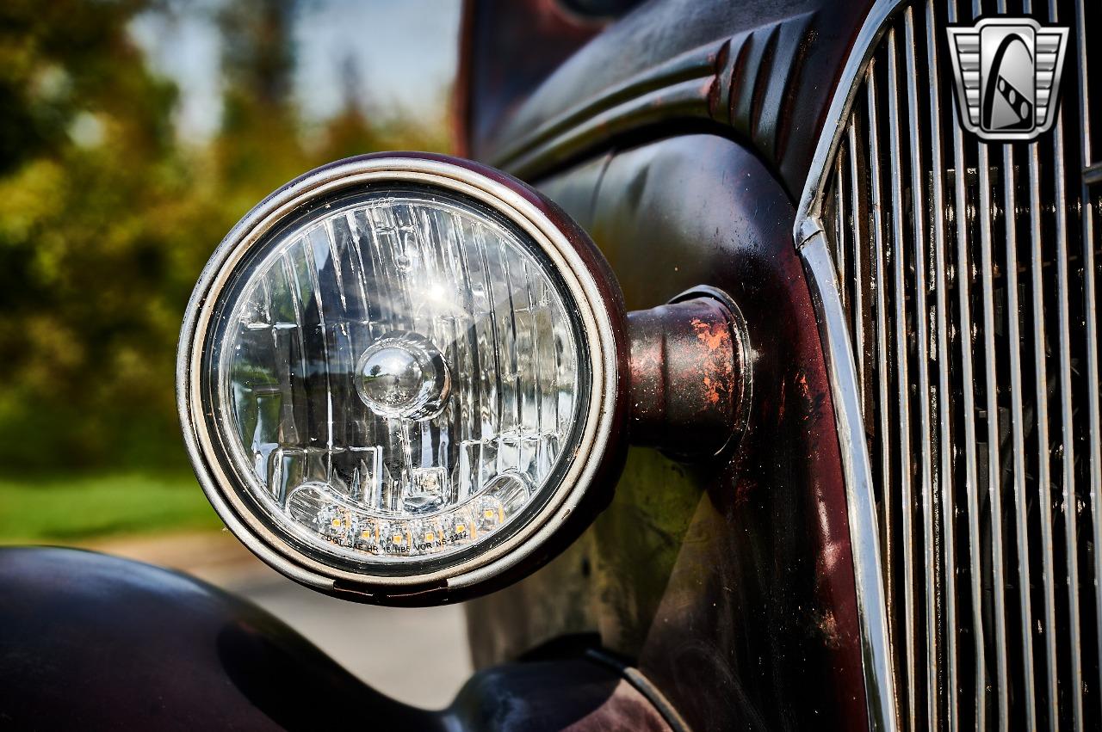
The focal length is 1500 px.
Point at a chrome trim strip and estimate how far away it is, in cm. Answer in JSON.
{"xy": [853, 485], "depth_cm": 67.4}
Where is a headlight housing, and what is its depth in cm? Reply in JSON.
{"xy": [402, 378], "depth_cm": 69.0}
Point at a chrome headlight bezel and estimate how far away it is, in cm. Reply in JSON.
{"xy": [586, 315], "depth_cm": 67.8}
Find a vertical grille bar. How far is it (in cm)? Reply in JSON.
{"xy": [919, 365], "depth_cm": 66.9}
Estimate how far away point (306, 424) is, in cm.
69.6
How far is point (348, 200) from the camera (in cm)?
70.0
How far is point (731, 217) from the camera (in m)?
0.758
